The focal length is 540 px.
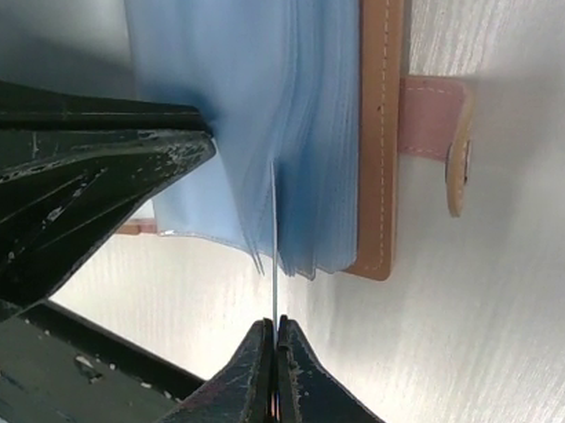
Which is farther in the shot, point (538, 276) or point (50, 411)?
point (50, 411)

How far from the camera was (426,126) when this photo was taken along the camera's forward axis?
0.15 m

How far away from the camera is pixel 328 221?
0.532 ft

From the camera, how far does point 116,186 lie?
16.4cm

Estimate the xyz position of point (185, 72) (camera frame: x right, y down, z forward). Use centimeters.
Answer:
(-2.9, -4.2, 16.8)

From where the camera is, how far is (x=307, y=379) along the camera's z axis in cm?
9.6

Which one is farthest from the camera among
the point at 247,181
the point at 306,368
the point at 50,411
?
the point at 50,411

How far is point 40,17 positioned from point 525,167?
14.6cm

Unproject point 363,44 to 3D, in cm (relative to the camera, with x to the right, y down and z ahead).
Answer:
(2.1, -4.3, 14.2)

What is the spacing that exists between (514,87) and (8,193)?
13.1cm

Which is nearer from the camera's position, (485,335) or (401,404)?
(485,335)

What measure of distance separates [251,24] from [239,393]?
10.0 cm

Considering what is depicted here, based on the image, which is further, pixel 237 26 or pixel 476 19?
pixel 237 26

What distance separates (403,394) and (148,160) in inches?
4.72

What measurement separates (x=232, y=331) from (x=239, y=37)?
0.12 m

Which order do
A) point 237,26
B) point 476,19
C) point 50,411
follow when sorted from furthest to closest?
point 50,411
point 237,26
point 476,19

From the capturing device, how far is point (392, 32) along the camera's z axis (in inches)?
5.46

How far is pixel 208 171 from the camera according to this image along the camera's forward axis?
0.593ft

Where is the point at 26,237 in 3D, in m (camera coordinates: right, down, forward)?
(-0.073, 0.008, 0.154)

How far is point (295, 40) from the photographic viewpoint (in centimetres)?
14.4

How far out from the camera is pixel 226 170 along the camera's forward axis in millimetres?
176

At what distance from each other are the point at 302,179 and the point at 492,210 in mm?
54

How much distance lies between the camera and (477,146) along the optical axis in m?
0.14
